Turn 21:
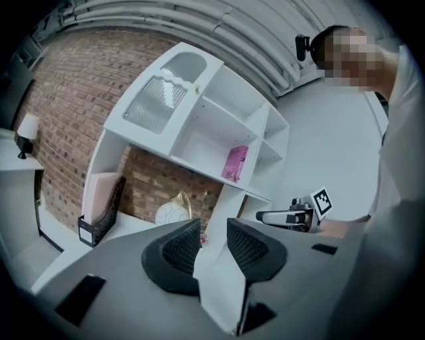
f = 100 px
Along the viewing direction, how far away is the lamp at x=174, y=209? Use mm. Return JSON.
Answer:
{"answer_mm": 344}
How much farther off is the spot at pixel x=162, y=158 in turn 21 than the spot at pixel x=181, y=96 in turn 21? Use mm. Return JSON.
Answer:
{"answer_mm": 268}
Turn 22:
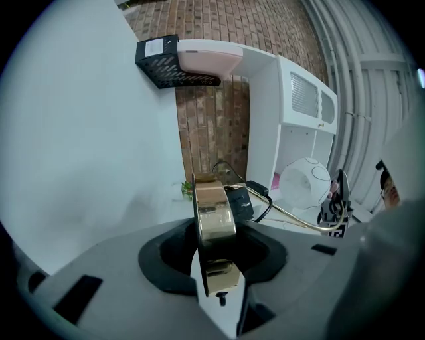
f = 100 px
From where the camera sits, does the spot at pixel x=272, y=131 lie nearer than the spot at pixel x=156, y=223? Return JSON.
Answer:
{"answer": false}
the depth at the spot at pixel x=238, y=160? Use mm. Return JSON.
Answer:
{"answer_mm": 737}
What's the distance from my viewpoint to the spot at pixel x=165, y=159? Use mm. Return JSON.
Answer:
{"answer_mm": 514}
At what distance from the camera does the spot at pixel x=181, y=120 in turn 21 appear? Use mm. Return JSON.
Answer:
{"answer_mm": 367}
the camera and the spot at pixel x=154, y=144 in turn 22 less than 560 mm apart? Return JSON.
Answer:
{"answer": true}
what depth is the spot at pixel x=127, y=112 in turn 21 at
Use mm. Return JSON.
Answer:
{"answer_mm": 292}
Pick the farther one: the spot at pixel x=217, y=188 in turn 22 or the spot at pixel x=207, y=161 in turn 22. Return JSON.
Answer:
{"answer": "spot at pixel x=207, y=161 in turn 22"}
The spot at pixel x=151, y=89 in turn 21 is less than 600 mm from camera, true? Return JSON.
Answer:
{"answer": true}
